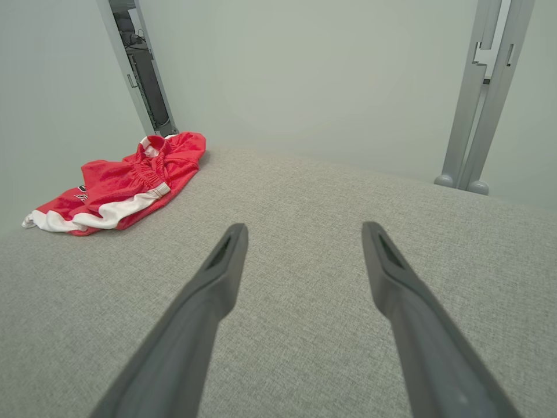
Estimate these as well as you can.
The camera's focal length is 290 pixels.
Say whether the surface at (91, 127) is located less than 160 centimetres from the camera that shot this. Reply YES or NO.
YES

Say whether the surface at (17, 357) is located less than 39 centimetres from the camera that shot this. Reply YES or NO.
YES

Say whether the surface at (346, 18) is located less than 90 centimetres from the camera that shot this. Reply YES or NO.
YES

Say whether the surface at (129, 68) is located less than 130 centimetres from the camera that shot this. Reply YES or NO.
YES

Say whether the surface at (38, 147) is located less than 160 centimetres from the camera that shot this. Reply YES or NO.
YES

Say whether the surface at (0, 51) is located less than 33 centimetres from the camera that shot this. Reply YES or NO.
NO

